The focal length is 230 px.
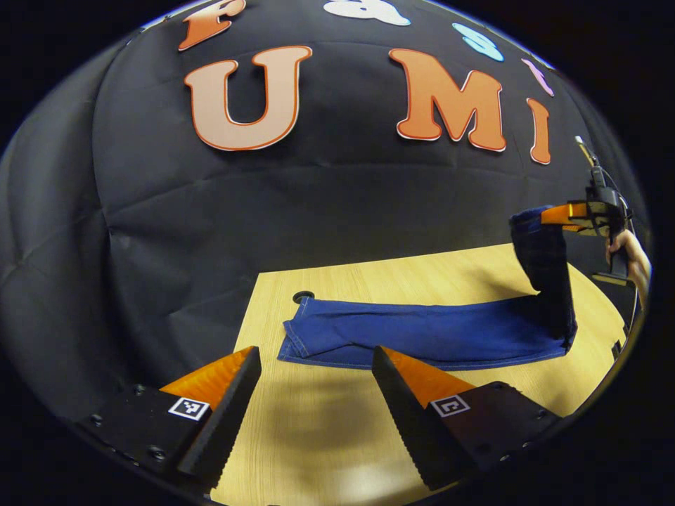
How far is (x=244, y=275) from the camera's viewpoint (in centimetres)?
68.0

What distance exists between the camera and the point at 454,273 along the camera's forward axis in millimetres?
596

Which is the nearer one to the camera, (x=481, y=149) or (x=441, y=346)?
(x=441, y=346)

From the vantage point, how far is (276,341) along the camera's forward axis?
0.431 m

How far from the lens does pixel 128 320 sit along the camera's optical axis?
0.426m

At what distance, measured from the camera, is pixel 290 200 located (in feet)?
1.789

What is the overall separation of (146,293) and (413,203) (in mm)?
831

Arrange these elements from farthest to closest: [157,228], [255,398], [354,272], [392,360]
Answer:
[354,272] → [157,228] → [255,398] → [392,360]

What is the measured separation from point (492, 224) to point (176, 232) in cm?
100.6

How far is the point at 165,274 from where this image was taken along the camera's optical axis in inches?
20.27

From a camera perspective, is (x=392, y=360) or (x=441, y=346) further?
(x=441, y=346)

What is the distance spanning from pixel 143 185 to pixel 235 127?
284 mm

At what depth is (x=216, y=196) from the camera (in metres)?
0.506

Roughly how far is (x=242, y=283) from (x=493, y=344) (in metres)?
0.724

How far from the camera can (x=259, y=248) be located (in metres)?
0.616

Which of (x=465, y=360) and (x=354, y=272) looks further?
(x=354, y=272)

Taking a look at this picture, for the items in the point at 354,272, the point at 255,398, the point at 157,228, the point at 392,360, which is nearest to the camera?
the point at 392,360

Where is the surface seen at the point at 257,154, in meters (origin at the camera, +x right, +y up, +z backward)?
(-0.182, 0.266, -0.462)

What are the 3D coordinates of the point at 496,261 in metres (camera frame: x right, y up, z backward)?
(0.542, -0.027, -0.628)

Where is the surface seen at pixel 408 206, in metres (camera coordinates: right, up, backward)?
(0.198, 0.145, -0.593)

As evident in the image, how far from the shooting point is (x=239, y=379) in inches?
3.64

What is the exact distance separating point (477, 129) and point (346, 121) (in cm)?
38.0

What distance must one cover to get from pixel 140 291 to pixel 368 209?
27.93 inches
